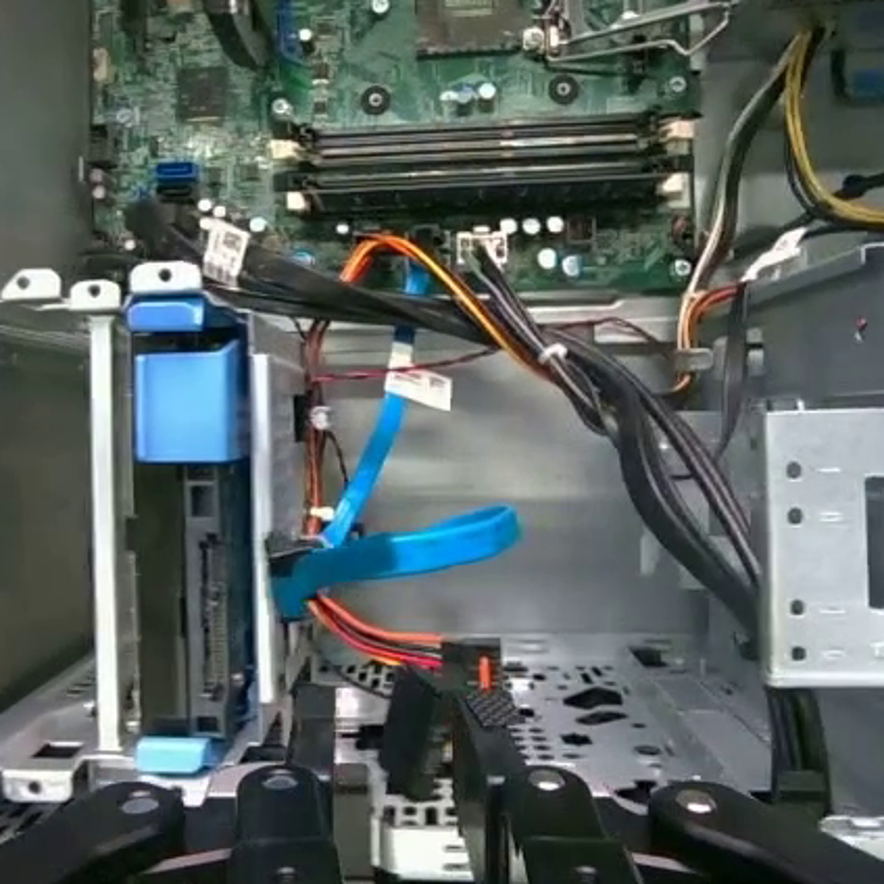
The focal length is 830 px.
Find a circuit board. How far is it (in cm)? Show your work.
Location: (399, 1)
Endpoints: (96, 95), (695, 95)
Apparent size = 695 - 96 = 599 px
Actual size ~ 24.3 cm
Distance from the camera = focal length * actual size / apparent size = 830 * 24.3 / 599 = 33.7 cm
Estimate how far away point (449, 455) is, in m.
0.35
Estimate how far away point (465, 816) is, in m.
0.14
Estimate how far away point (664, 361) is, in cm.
33.0
